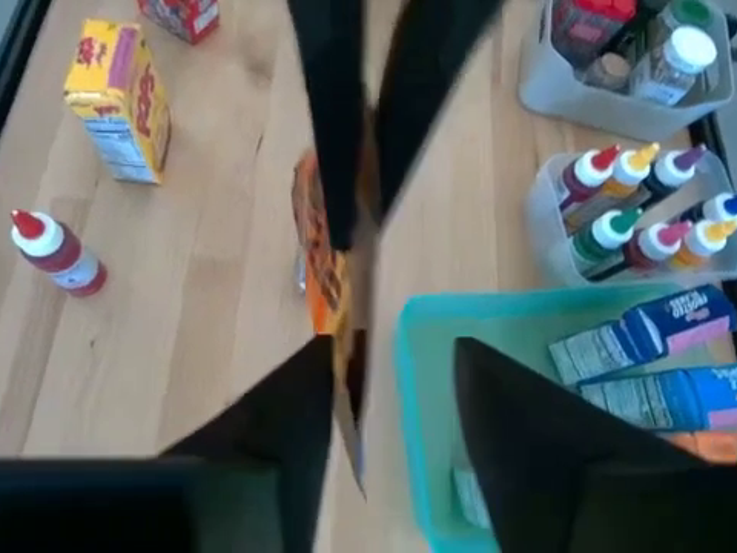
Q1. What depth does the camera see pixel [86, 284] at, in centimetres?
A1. 39.1 cm

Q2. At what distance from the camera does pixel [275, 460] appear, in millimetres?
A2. 58 mm

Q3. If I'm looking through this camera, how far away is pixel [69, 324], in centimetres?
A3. 39.7 cm

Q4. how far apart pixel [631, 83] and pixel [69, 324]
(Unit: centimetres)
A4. 57.9 cm

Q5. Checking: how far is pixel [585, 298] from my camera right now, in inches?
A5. 17.2 in

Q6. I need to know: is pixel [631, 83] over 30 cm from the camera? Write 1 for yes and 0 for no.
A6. 1

